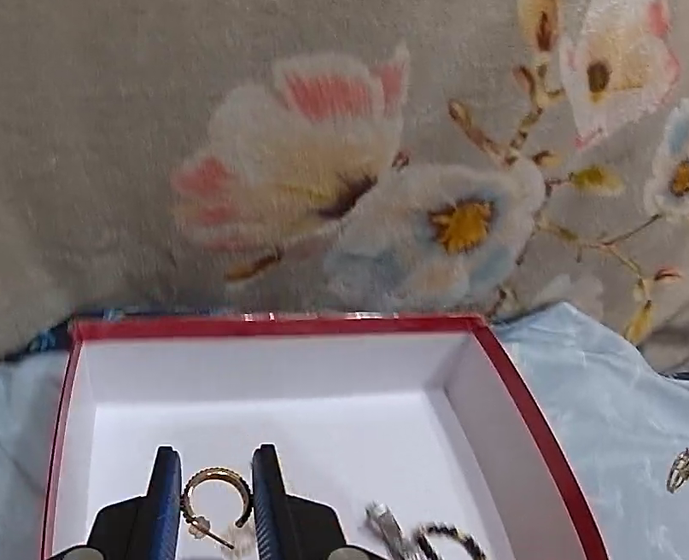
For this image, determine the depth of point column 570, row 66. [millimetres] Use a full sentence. Along the camera's viewing axis, point column 570, row 66 is 401 millimetres out.
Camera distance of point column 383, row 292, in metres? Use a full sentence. The camera is separated from point column 383, row 292 by 0.518 metres.
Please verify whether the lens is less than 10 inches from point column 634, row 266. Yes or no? No.
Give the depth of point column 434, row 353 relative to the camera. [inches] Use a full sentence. From the lens, point column 434, row 353 is about 17.6 inches away.
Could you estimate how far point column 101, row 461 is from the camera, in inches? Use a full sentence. The depth of point column 101, row 461 is 13.4 inches.
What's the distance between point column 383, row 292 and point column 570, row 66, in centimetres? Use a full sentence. Point column 570, row 66 lies at a distance from point column 383, row 292 of about 28.2 centimetres.
